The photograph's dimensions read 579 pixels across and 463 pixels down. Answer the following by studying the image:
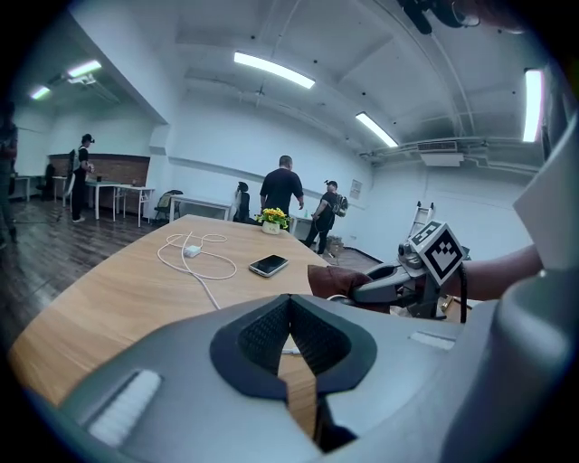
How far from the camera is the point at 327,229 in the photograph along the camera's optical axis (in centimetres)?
282.4

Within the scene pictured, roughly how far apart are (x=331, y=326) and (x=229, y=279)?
0.331 meters

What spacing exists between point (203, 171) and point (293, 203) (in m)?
2.247

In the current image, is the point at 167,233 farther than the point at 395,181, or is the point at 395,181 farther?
the point at 395,181

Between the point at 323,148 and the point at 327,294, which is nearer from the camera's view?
the point at 327,294

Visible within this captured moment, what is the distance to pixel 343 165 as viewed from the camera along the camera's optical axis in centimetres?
359.0

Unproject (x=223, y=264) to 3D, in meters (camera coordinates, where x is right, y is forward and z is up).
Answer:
(-0.203, 0.398, -0.112)

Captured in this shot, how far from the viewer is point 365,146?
3.222 meters

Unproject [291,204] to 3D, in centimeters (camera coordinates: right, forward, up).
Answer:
(7.6, 344.8, 61.4)

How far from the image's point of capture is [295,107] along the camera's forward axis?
7.898 feet

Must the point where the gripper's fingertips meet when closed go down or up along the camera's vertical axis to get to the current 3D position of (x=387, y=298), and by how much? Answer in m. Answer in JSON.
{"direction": "down", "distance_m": 0.055}

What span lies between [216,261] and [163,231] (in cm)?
35.8

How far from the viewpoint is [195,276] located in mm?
298

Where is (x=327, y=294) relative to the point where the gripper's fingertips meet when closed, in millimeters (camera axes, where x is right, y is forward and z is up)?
(57, 105, -58)

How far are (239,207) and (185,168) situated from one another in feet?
5.180

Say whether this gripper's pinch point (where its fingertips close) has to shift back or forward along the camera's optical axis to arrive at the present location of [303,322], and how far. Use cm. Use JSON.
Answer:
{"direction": "back", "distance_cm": 2.3}

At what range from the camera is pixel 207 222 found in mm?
827

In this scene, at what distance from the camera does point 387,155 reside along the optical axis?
3045mm

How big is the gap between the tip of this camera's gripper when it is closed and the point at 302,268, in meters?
0.421

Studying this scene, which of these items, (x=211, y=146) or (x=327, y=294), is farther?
(x=211, y=146)

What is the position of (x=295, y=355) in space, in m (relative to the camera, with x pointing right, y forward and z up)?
(0.011, 0.172, -0.204)

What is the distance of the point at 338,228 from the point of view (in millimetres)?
4039

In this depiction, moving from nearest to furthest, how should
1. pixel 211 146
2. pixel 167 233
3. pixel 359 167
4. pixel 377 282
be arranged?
pixel 377 282, pixel 167 233, pixel 211 146, pixel 359 167

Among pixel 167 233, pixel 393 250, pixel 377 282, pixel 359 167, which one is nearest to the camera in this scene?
pixel 377 282

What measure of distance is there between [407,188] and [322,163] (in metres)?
2.463

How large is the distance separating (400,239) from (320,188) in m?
2.521

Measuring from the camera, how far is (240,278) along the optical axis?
0.355 metres
